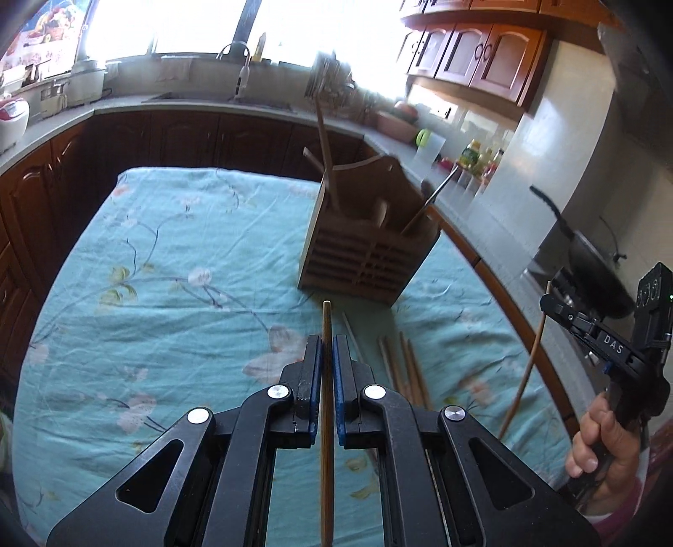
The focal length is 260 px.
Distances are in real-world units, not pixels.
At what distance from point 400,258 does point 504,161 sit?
86.0 cm

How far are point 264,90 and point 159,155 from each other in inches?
30.58

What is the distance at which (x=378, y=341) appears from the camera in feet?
1.023

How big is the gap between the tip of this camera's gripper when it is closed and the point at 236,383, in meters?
0.140

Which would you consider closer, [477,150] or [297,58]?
[477,150]

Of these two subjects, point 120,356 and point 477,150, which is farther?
point 477,150

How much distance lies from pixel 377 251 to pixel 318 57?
1.536 metres

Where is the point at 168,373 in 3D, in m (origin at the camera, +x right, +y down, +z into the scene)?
(-0.147, 0.092, 0.201)

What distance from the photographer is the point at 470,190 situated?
0.968m

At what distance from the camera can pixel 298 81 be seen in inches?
51.19

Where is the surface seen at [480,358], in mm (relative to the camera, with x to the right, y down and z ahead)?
(246, 129, 340)

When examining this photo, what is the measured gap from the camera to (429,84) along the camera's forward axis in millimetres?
1281

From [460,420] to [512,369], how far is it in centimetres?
42.1

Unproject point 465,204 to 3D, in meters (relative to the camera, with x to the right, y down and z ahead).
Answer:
(0.483, -0.245, 0.774)

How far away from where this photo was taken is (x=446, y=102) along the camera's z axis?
1.282 meters

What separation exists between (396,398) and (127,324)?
0.275 metres

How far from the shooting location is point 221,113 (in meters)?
0.950

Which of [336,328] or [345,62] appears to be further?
[345,62]

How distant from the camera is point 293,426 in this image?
0.065 m

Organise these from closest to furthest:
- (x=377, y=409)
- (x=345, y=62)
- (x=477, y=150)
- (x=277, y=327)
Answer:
(x=377, y=409) < (x=277, y=327) < (x=477, y=150) < (x=345, y=62)

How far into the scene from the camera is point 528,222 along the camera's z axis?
0.680 metres

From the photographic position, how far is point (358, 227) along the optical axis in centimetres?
27.9

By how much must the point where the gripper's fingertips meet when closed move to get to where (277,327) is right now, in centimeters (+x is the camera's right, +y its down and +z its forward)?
(-5.2, 2.2, 15.5)

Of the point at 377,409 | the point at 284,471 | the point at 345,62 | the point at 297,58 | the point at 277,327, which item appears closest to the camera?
the point at 377,409

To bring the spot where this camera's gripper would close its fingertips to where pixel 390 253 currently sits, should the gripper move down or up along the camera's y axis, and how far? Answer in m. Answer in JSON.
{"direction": "up", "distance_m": 0.063}

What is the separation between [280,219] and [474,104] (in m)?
1.440

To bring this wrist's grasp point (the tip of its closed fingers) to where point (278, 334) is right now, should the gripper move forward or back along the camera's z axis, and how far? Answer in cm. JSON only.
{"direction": "forward", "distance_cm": 14.8}
